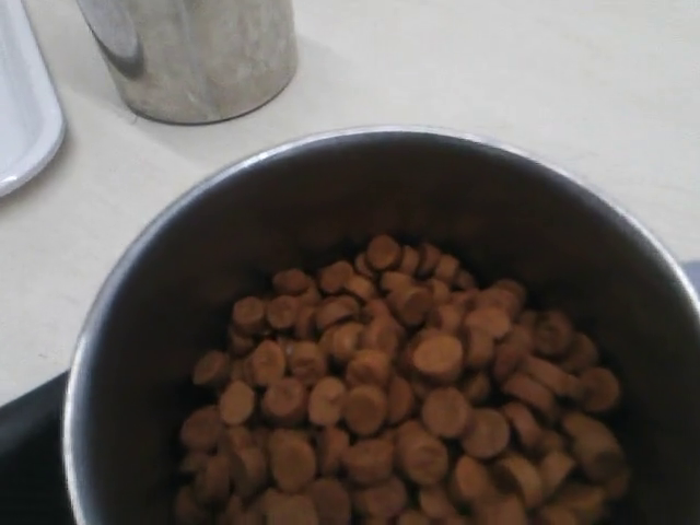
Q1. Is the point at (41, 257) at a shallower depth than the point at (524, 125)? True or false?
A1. True.

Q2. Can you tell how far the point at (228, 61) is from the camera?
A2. Approximately 8.0 inches.

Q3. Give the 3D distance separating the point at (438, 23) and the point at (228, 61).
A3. Approximately 4.3 inches.

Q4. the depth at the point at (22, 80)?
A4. Approximately 9.1 inches.

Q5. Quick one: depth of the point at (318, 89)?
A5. Approximately 9.1 inches.

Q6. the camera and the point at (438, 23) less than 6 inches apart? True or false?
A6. False.

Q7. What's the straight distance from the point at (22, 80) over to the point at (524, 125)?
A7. Approximately 8.2 inches.

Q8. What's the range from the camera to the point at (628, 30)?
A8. Approximately 9.9 inches.

